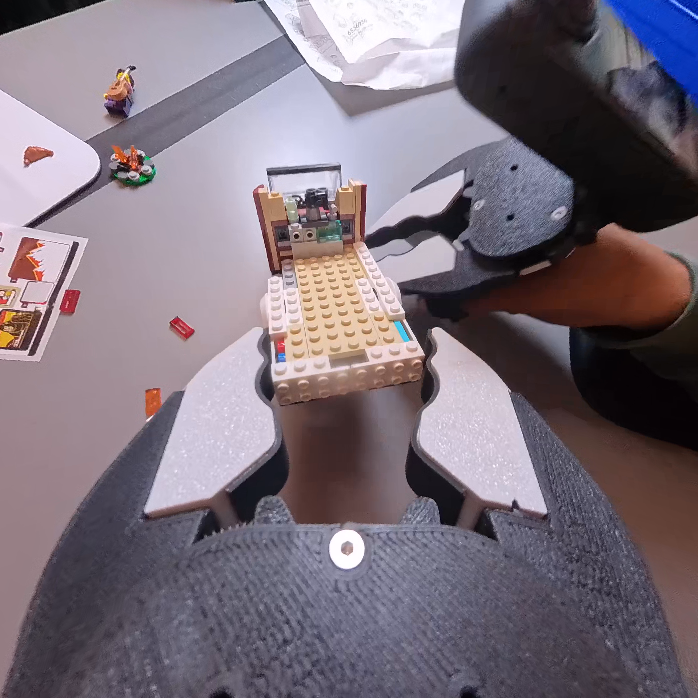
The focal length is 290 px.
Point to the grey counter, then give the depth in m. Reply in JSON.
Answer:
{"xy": [196, 234], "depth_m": 0.240}

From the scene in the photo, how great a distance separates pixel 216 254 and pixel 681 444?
0.414 meters

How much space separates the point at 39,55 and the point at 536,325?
0.523 m

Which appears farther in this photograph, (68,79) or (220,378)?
(68,79)

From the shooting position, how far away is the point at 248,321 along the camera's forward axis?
0.223 metres

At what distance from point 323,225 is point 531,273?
123 mm

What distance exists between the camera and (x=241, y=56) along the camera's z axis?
31.8 cm

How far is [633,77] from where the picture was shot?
92 millimetres

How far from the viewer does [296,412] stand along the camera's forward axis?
208 millimetres

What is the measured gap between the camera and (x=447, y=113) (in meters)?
0.343

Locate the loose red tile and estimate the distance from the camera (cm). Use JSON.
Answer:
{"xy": [182, 328], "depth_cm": 21.2}

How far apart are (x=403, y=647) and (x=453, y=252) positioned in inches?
6.74

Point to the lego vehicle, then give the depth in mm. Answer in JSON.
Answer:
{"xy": [332, 302], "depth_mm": 152}

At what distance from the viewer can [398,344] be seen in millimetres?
126

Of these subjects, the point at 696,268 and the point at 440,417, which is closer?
the point at 440,417

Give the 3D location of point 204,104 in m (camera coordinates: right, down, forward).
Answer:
(-0.142, -0.240, 0.287)

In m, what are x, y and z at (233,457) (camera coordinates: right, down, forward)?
(-0.027, 0.026, 0.069)

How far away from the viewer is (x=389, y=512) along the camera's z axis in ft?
0.643

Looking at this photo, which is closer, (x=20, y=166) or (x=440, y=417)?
(x=440, y=417)

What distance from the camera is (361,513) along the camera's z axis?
193mm
